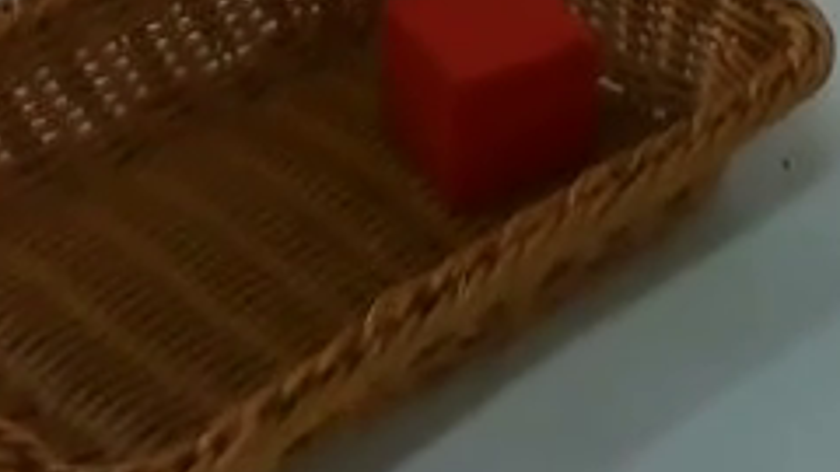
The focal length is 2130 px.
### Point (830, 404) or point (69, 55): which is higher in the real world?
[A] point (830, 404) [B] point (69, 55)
[B] point (69, 55)

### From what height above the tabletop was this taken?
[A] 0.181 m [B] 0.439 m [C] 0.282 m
[B] 0.439 m

